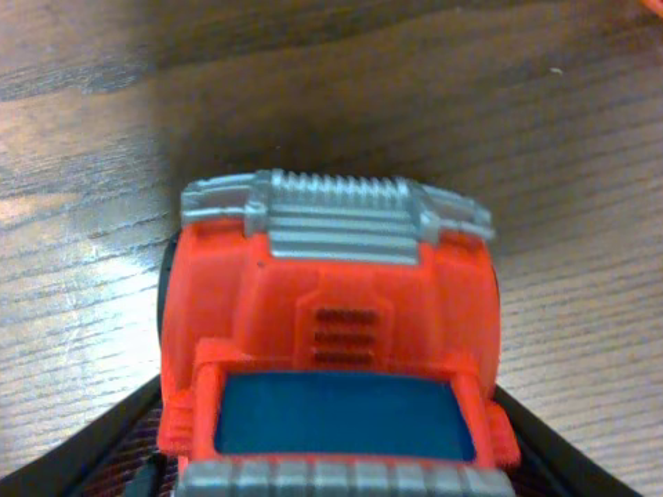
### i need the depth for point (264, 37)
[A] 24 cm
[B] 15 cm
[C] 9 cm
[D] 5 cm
C

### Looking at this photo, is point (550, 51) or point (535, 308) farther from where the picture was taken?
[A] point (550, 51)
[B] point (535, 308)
B

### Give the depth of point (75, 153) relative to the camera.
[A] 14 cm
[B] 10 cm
B

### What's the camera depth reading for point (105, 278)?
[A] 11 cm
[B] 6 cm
A

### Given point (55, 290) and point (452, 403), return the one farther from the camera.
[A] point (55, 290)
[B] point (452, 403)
A

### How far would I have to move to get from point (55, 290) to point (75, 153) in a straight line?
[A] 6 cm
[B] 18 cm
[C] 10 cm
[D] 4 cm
D

